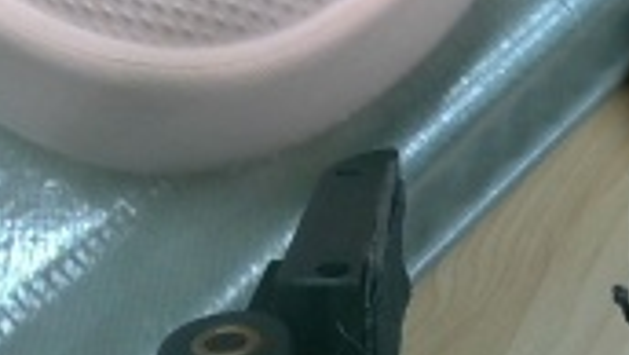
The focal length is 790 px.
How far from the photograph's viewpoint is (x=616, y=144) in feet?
1.030

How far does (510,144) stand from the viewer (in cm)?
31.2

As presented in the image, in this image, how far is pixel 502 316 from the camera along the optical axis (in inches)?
11.60

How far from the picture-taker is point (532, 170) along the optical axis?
312 mm

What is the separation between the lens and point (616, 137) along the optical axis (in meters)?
0.315

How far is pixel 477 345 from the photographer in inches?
11.48

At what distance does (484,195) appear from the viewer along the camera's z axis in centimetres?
30.6

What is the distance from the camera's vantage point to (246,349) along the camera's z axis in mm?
78
